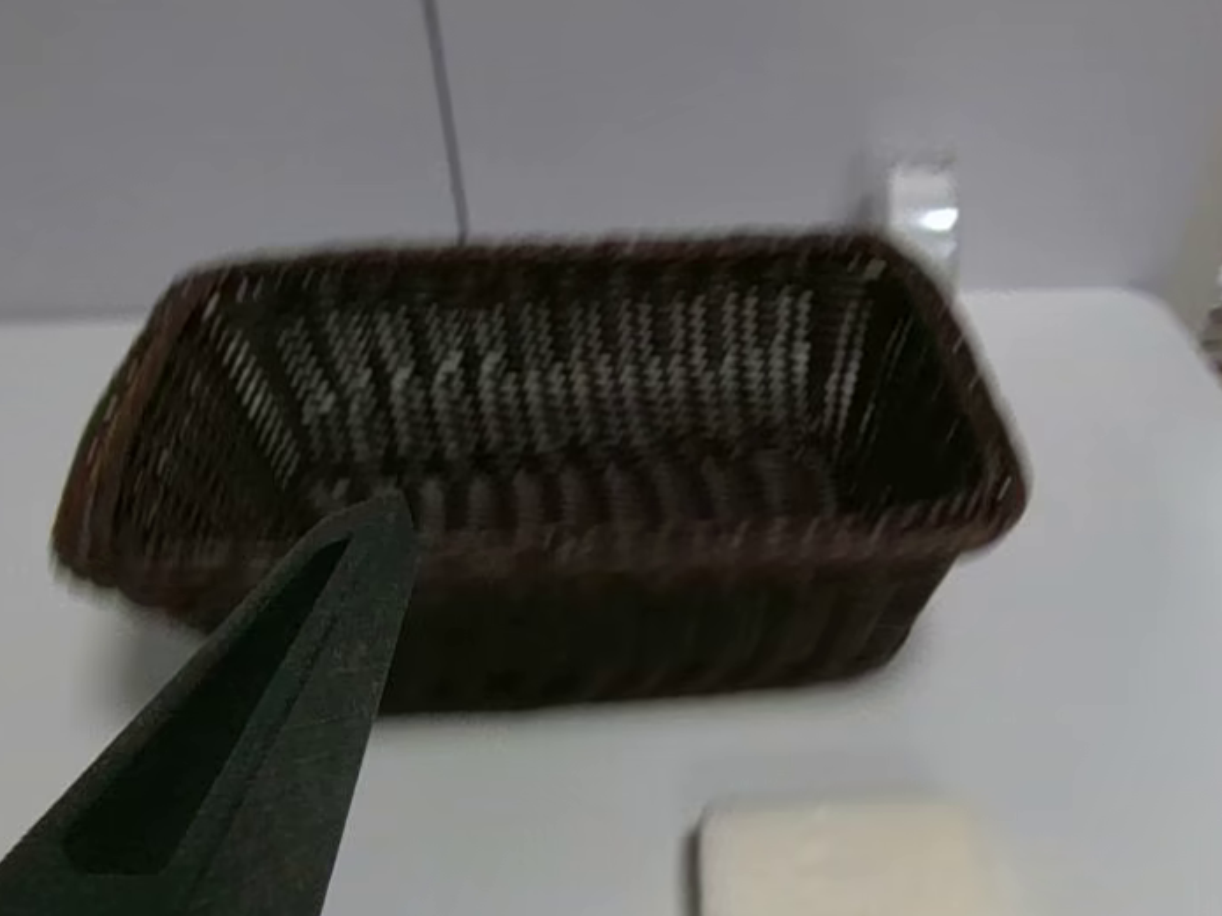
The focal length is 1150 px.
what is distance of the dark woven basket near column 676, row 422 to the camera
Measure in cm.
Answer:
About 51.5 centimetres
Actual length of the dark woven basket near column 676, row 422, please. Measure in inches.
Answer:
About 11.4 inches
